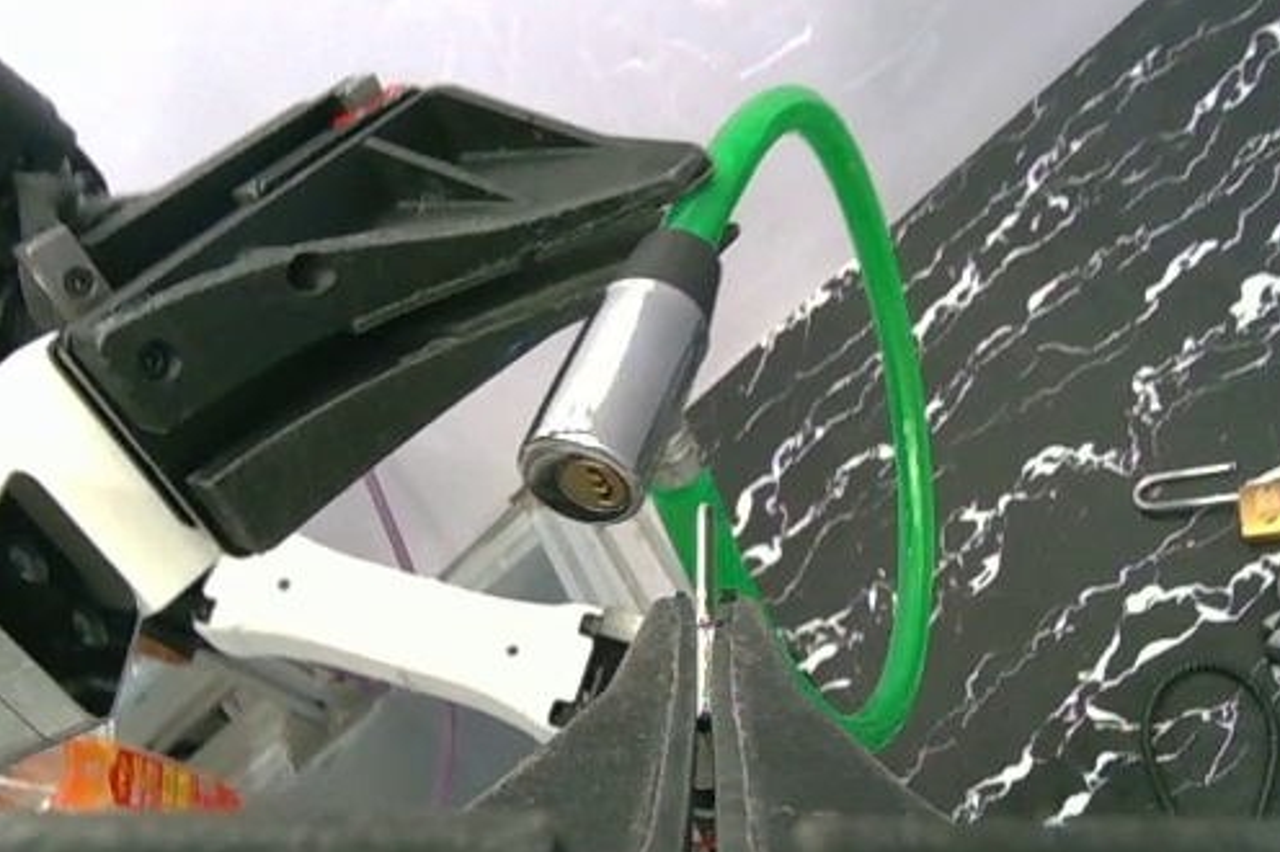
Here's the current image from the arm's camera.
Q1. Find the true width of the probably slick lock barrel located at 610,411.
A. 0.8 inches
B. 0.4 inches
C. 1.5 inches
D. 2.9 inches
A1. A

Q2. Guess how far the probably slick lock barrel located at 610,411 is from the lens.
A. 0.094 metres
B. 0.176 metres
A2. B

